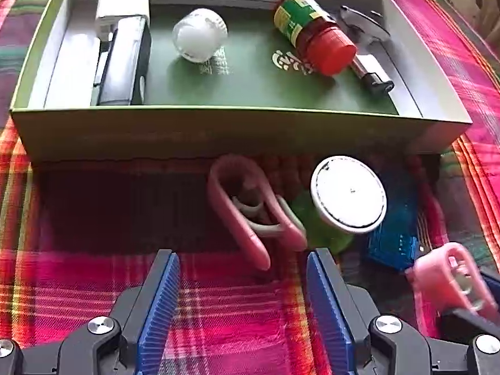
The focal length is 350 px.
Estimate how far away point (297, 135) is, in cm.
15.6
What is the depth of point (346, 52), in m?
0.194
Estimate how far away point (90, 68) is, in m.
0.176
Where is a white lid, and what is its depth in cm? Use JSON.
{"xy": [346, 191], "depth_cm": 13.1}
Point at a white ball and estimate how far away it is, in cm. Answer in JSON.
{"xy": [201, 33], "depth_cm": 17.7}
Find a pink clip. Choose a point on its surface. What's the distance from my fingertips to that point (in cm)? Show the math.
Where the fingertips would meet: pixel (239, 258), depth ≈ 13.1 cm
Pink clip: pixel (248, 181), depth ≈ 14.3 cm
Forward = object depth - fingertip depth = 14.3 - 13.1 = 1.2 cm
Right of the fingertips ≈ 0.4 cm
Down from the fingertips ≈ -2.9 cm
Distance = √(forward² + right² + down²) = √(1.2² + 0.4² + (-2.9)²) = 3.2 cm
